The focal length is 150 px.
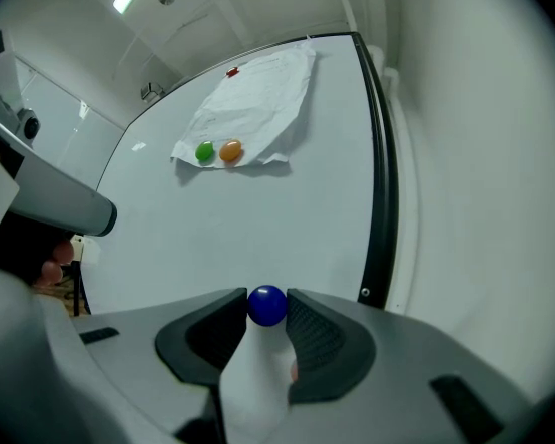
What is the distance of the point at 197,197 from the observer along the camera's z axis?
166 millimetres

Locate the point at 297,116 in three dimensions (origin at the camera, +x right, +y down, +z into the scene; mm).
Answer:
(22, -108, 137)

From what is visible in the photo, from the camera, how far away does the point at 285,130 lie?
0.456ft

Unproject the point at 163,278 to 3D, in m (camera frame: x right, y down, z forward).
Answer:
(-0.140, 0.071, 0.153)

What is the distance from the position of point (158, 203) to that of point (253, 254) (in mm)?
184

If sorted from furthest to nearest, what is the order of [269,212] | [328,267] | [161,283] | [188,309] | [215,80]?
[215,80] → [161,283] → [269,212] → [328,267] → [188,309]

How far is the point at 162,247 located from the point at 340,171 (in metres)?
0.22

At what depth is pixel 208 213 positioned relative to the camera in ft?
0.50

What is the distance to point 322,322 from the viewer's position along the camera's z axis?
0.06 metres

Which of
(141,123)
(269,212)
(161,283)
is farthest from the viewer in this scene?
(141,123)

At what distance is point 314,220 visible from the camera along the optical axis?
11.8 centimetres

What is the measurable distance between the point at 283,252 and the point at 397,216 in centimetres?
9.2

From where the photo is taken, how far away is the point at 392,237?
0.10m

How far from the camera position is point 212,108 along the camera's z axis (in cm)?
21.5

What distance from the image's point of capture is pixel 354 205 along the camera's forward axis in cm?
11.1

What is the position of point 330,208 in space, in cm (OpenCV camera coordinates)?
(4.1, -1.0, 11.6)

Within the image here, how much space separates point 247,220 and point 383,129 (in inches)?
6.07

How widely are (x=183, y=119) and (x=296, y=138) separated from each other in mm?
274

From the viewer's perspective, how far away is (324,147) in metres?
0.13

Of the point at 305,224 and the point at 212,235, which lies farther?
the point at 212,235

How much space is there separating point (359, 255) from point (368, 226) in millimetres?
22

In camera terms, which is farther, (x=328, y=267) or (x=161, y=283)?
(x=161, y=283)
